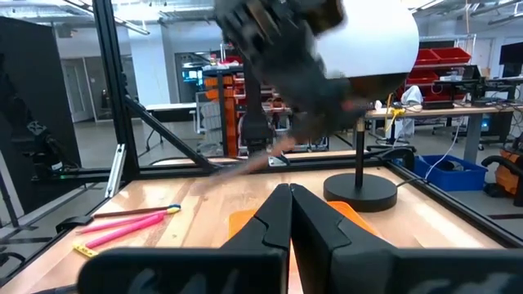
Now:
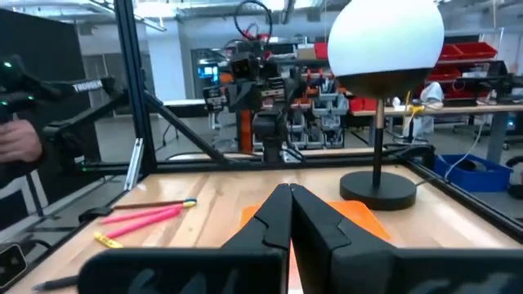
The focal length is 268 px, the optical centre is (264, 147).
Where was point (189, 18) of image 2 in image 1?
[172, 21]
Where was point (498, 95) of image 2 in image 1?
[472, 97]
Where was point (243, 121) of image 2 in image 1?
[229, 125]
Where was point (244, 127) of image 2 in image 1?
[230, 131]
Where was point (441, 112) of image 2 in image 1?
[421, 114]
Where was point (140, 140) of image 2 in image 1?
[121, 145]
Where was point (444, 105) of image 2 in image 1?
[424, 108]
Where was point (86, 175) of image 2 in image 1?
[64, 182]
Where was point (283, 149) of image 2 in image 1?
[268, 152]
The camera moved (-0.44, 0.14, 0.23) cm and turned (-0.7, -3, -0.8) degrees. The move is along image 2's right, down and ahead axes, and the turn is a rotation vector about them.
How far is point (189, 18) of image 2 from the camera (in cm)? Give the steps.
Same point in image 1: (172, 21)
Lens distortion: small
Corrected for the turn = (172, 21) rotated by (0.7, 3, 0.8) degrees = (189, 18)
Parallax in x = 189 − 189 = 0 px, too small to triangulate
Depth by eye ≈ 457.1 cm
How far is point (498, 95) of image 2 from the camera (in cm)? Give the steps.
Same point in image 1: (472, 97)
Lens distortion: small
Corrected for the turn = (472, 97) rotated by (0.7, 3, 0.8) degrees = (497, 94)
Parallax in x = 497 − 498 = -1 px, too small to triangulate
Depth by eye ≈ 263.2 cm
